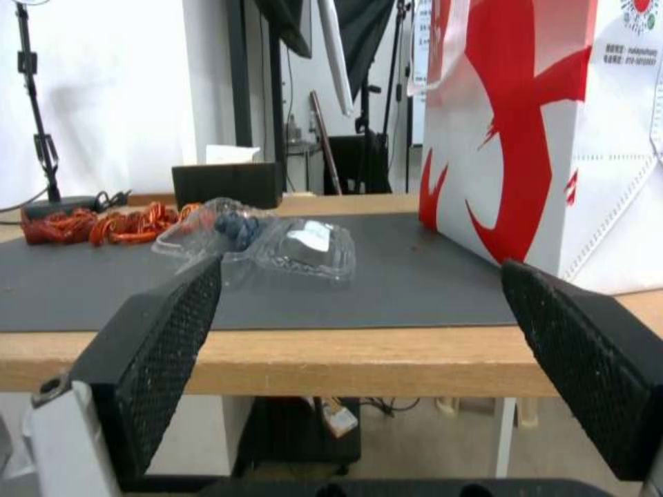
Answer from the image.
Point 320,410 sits 130.7 cm from the camera.
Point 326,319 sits 27.7 cm from the camera.
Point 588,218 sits 26.3 cm from the camera.
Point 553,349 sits 9.7 cm from the camera.
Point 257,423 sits 131.7 cm from the camera.
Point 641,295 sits 27.9 cm from the camera.
